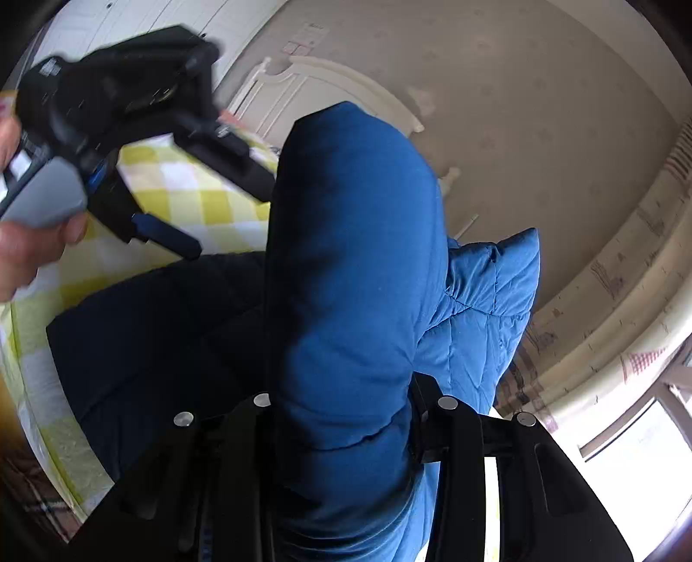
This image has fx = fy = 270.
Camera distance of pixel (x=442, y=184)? 1092 millimeters
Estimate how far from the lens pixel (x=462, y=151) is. 1054 millimeters
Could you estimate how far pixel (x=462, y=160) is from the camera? 1066 millimeters
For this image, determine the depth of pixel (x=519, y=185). 976 millimeters
